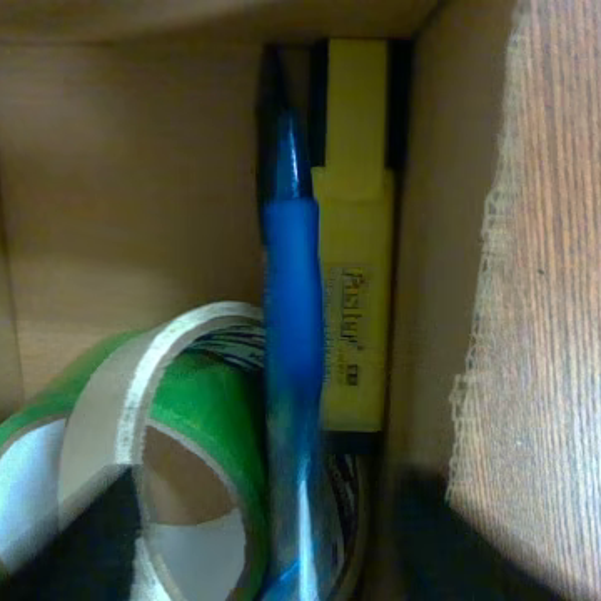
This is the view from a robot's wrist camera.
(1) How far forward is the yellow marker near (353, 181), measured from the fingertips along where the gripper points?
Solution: 2.9 inches
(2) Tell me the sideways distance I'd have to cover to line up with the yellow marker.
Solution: 0.8 inches right
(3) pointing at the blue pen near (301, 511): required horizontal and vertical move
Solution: 0.3 inches right / 1.4 inches down
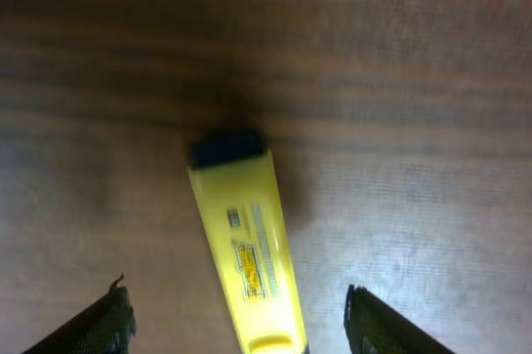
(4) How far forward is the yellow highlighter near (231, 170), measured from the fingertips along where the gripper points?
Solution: 0.7 inches
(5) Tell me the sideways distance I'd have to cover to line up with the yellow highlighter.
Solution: 0.1 inches left
